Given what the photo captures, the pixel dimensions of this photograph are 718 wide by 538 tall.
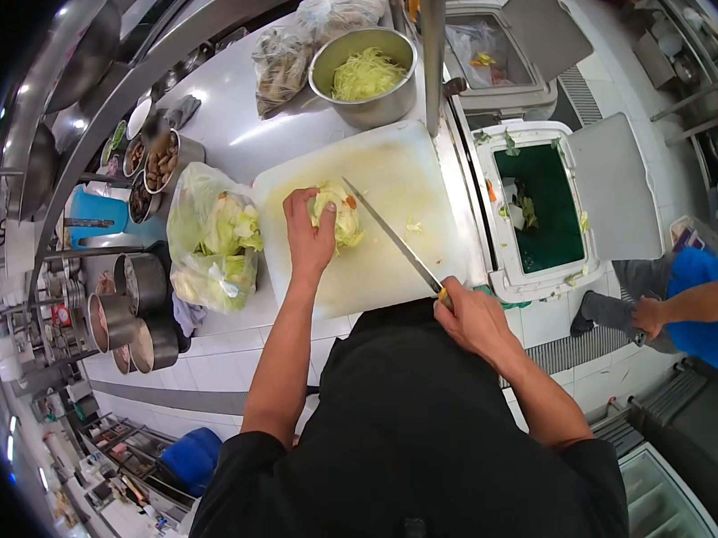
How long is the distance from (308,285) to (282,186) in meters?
0.250

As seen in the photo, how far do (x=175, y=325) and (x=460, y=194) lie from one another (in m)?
0.841

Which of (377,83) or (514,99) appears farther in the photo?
(514,99)

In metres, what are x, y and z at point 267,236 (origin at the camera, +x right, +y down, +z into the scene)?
(-0.200, -0.070, 0.579)

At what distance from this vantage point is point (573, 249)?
2.220 feet

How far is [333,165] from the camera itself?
1.696 feet

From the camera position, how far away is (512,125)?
595mm

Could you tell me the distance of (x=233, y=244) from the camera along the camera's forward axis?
0.571 meters

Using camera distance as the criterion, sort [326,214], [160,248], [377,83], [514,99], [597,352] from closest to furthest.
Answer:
[326,214] → [377,83] → [514,99] → [160,248] → [597,352]

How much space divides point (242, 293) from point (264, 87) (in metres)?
0.467

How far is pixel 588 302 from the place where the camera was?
1018 mm

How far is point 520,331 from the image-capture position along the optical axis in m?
1.254

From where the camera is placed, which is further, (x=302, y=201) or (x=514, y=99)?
(x=514, y=99)

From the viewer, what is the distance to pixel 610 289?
3.615ft

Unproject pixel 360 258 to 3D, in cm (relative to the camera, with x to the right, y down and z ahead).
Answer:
(0.3, -1.9, 52.6)

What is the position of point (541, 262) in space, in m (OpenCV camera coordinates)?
(0.591, -0.025, 0.763)

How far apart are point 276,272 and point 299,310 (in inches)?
7.84

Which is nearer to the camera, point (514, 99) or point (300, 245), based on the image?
point (300, 245)

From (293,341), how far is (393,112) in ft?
1.526

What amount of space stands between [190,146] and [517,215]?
1.153 m

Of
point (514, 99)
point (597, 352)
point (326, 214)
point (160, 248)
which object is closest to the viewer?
point (326, 214)

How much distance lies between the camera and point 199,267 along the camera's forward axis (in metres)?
0.491

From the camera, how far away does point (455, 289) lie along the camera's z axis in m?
0.370
